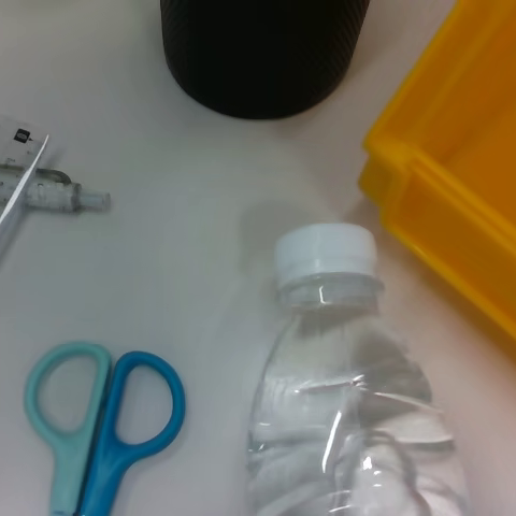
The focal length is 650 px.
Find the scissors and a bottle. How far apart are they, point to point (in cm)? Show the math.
Scissors: pixel (86, 477), depth ≈ 21.2 cm
Bottle: pixel (251, 58), depth ≈ 23.2 cm
Difference in the image plane ≈ 15.2 cm
Depth difference = 23.2 − 21.2 = 2.0 cm
Distance = √(difference in the image plane² + depth difference²) = √(15.2² + 2.0²) = 15.3 cm
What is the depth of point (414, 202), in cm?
20.3
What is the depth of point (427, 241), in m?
0.213
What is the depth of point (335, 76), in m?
0.256
